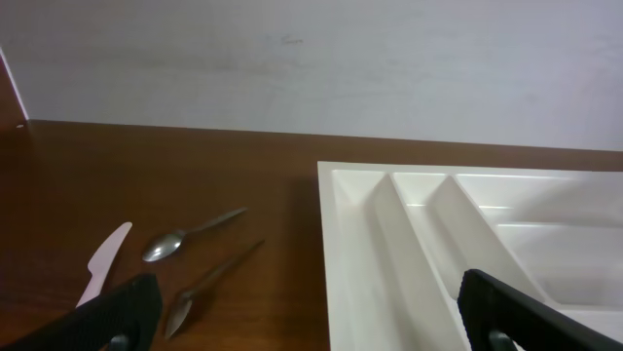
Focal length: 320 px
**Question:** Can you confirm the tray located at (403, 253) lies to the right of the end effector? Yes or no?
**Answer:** Yes.

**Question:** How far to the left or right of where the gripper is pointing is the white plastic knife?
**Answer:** 21.3 cm left.

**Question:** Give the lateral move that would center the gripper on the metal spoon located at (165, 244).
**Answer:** 15.2 cm left.

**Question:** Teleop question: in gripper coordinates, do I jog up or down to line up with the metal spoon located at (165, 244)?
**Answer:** Down.

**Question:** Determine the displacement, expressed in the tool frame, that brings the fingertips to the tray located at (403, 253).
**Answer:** 9.6 cm right, 14.7 cm down and 19.3 cm forward.

